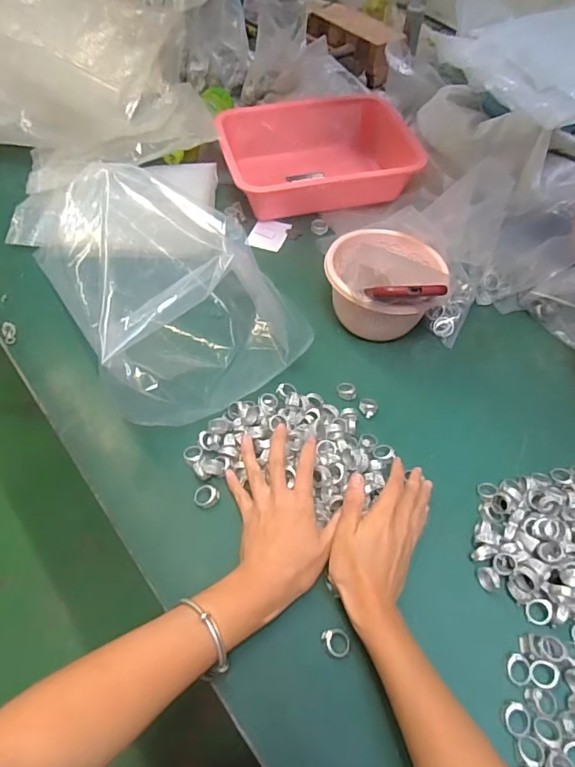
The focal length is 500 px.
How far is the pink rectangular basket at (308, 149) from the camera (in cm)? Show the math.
Opposite edges: (227, 168), (419, 142)
Physical span ≈ 33.3 cm
Span in the image = √((419 − 227)² + (168 − 142)²) = 194 px
Distance = focal length × physical span / span in the image = 500 × 33.3 / 194 = 85.8 cm
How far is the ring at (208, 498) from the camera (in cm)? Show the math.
Opposite edges: (193, 496), (219, 496)
Physical span ≈ 2.6 cm
Span in the image = 219 − 193 = 26 px
Distance = focal length × physical span / span in the image = 500 × 2.6 / 26 = 50.0 cm
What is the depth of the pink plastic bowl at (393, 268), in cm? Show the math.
Opposite edges: (325, 276), (449, 276)
Physical span ≈ 16.0 cm
Span in the image = 449 − 325 = 124 px
Distance = focal length × physical span / span in the image = 500 × 16.0 / 124 = 64.5 cm
